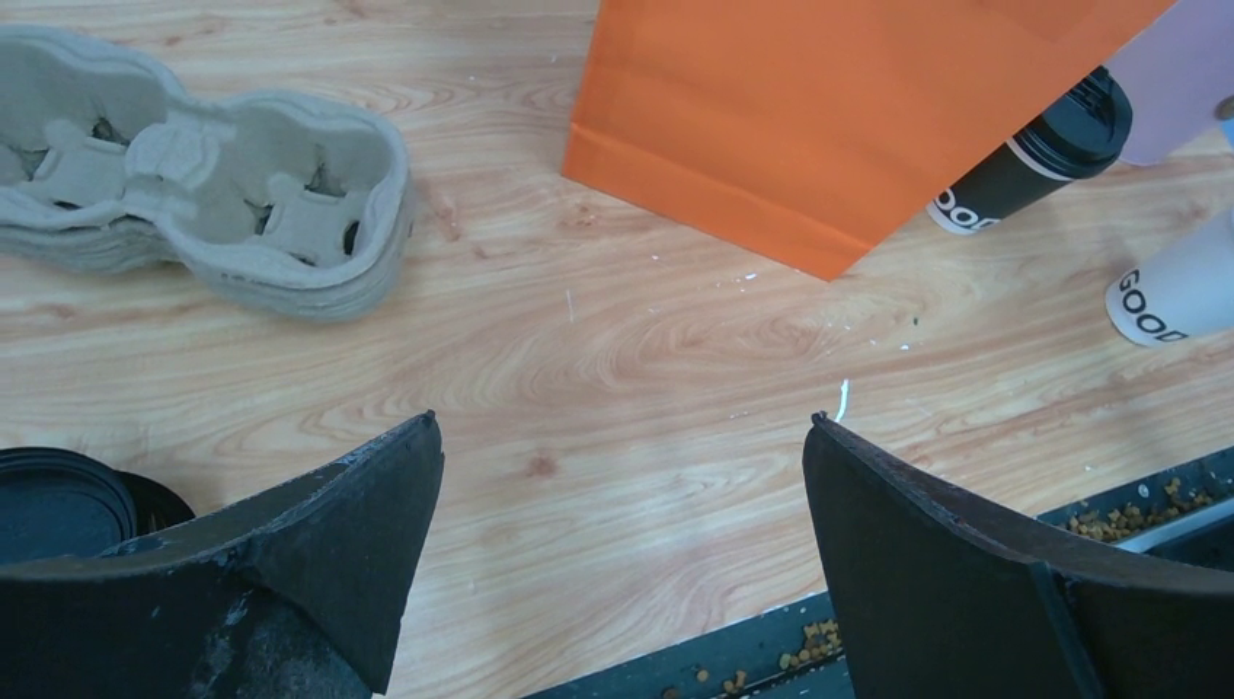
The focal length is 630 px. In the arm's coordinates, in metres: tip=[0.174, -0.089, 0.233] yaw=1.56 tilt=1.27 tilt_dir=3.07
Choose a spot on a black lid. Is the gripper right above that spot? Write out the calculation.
Black lid: at (1081, 130)
Going straight down, the gripper lands at: (537, 527)
Gap right in the picture ~ 0.322 m
Gap up in the picture ~ 0.246 m
Picture right, in the arm's axes = (cos(yaw), sin(yaw)) = (cos(1.56), sin(1.56)) = (0.011, 1.000)
Picture up, in the arm's axes = (-sin(yaw), cos(yaw)) = (-1.000, 0.011)
Move = gap right * picture right + gap up * picture up = 0.322 * (0.011, 1.000) + 0.246 * (-1.000, 0.011) = (-0.242, 0.325) m
Goal = tip + move = (0.174, -0.089) + (-0.242, 0.325) = (-0.068, 0.236) m
Distance to move = sqrt((-0.242)**2 + 0.325**2) = 0.405 m
Lined up (within 0.02 m)? 0.405 >= 0.02, so no
